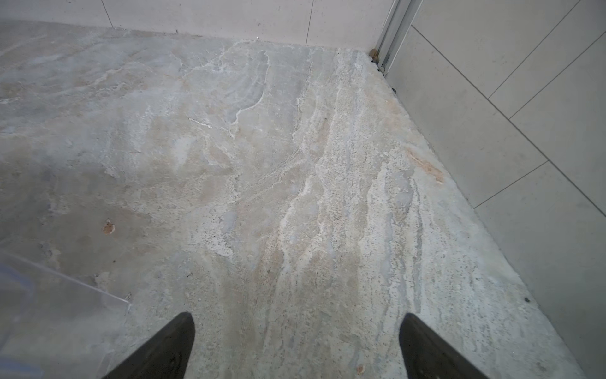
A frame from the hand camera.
Input: How far is pixel (155, 286) from me, looking through this camera in centimetres?
Output: 14.6
Input: So how far away from us is pixel (445, 56) in this picture in centimetres?
Output: 32.2
Input: What's the depth to pixel (65, 137) in centimetres?
Output: 19.7
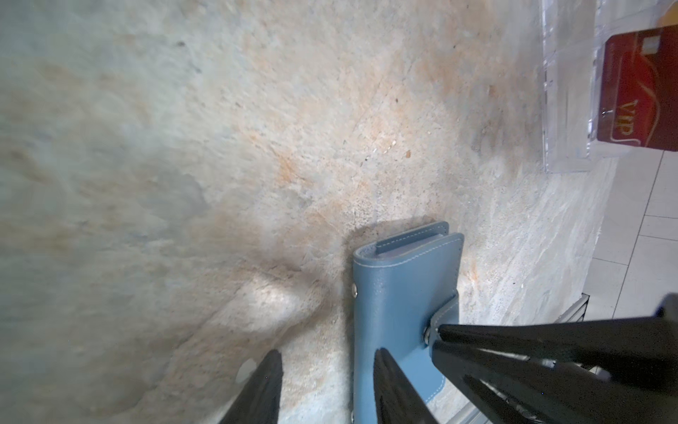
Input: How far is pixel (287, 198) from me, looking through this camera in centimetres?
Output: 8.9
Input: So how far away from us is pixel (128, 227) in this picture in centimetres?
Output: 6.5
Input: What's the depth to pixel (216, 312) in centimetres?
Output: 8.2
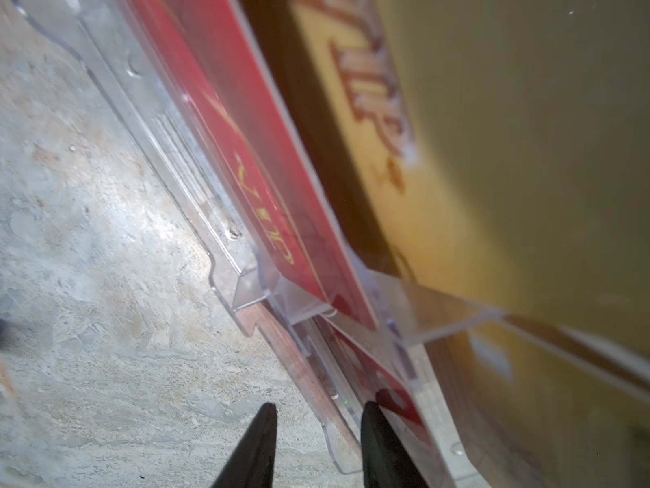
Input: How far is pixel (154, 203) from me, looking through this camera in centimetres?
Output: 11.1
Input: So how far away from us is pixel (390, 433) in this picture in centimetres?
Output: 7.4
Input: What's the depth to pixel (102, 429) in centimetres?
Output: 15.2
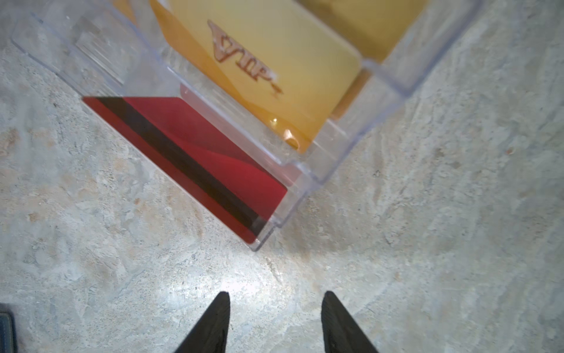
Input: How far is pixel (100, 50) from me, looking through this camera in centimetres?
Output: 15.2
Input: So how far away from us is pixel (342, 171) in this picture in centimetres?
Output: 14.2
Input: What's the depth to pixel (488, 173) in centimetres?
Output: 13.4
